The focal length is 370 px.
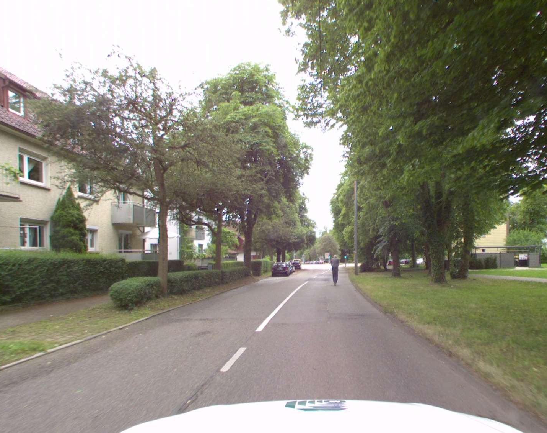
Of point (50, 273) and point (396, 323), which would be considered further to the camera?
point (50, 273)

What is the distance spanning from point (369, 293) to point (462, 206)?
13.3 m

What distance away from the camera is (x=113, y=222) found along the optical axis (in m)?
23.8

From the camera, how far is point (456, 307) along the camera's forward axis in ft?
33.5

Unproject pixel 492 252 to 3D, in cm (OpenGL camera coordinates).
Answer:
(3234, -516, -5129)

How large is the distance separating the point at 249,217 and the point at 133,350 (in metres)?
24.9

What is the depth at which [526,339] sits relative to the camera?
5.89 metres

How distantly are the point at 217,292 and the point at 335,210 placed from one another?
3534 centimetres

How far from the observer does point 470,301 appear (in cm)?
1174

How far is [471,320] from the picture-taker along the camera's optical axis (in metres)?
7.95

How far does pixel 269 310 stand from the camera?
11416 millimetres

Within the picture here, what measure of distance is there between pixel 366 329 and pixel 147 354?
4.50 metres

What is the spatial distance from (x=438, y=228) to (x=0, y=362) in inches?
718

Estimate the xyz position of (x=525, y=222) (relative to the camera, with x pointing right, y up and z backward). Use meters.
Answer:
(51.41, -1.12, -70.89)

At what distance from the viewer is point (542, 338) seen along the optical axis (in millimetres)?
5859

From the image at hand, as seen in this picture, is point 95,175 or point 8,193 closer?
point 95,175

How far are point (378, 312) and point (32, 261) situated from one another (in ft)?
36.5

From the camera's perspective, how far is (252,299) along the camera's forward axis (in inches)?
600

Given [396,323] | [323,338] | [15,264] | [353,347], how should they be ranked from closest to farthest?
[353,347]
[323,338]
[396,323]
[15,264]

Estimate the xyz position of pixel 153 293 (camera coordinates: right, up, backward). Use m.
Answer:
(-4.07, -2.65, -13.07)

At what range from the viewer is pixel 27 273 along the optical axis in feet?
40.8

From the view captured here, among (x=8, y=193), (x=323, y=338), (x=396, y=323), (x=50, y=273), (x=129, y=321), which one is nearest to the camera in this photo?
(x=323, y=338)

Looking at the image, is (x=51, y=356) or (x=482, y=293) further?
(x=482, y=293)
